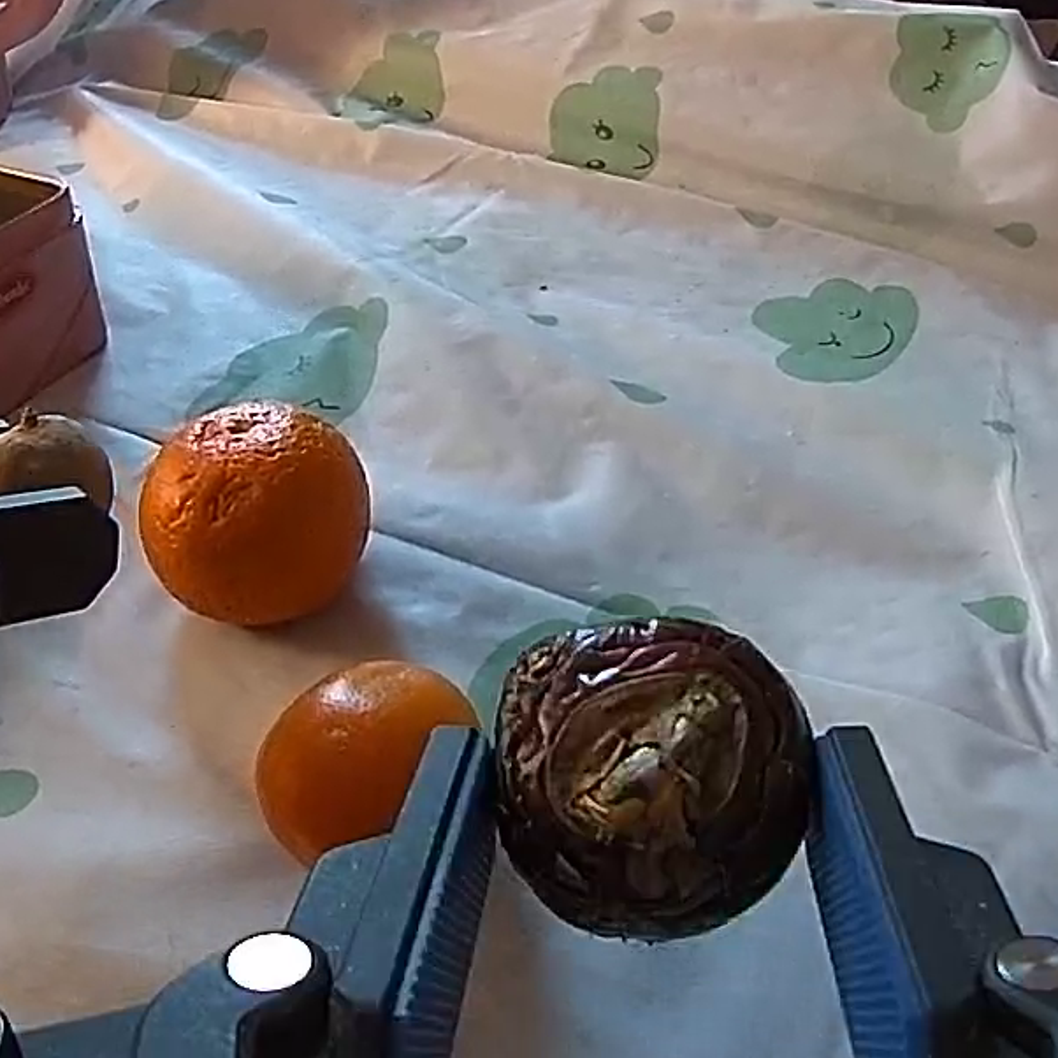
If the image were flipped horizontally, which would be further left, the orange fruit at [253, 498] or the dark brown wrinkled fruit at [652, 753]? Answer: the dark brown wrinkled fruit
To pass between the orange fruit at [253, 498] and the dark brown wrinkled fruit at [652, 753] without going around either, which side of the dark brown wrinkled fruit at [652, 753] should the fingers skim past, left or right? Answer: left
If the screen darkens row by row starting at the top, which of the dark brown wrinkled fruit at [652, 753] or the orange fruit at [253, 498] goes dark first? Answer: the orange fruit
